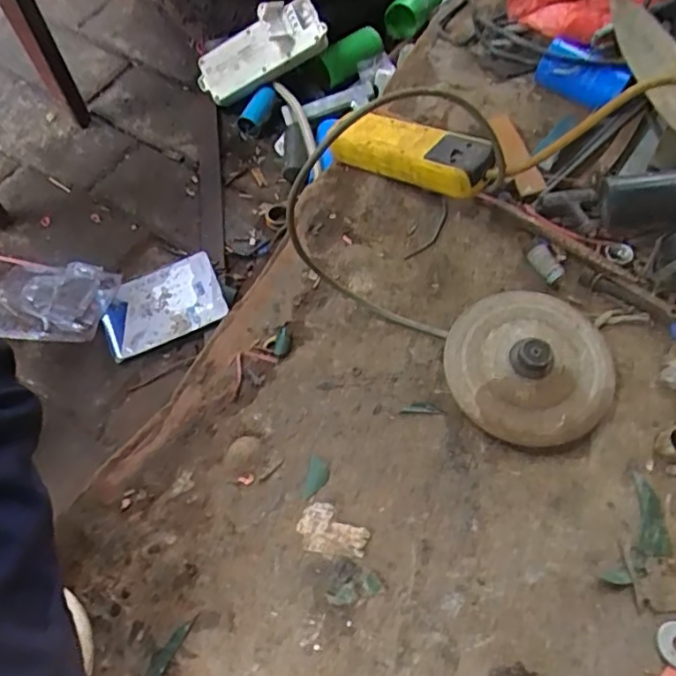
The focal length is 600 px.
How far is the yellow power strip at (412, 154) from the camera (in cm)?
61.7
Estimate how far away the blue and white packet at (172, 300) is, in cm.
74.9
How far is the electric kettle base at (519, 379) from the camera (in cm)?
51.8
